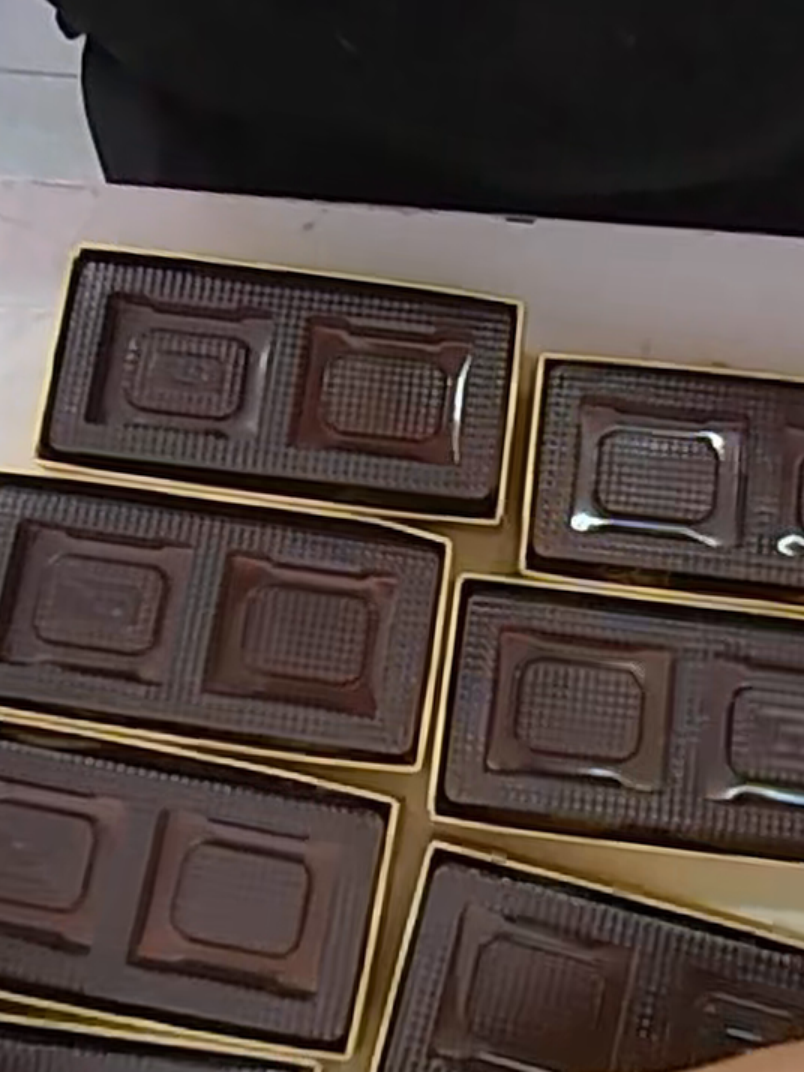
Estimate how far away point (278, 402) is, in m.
0.27
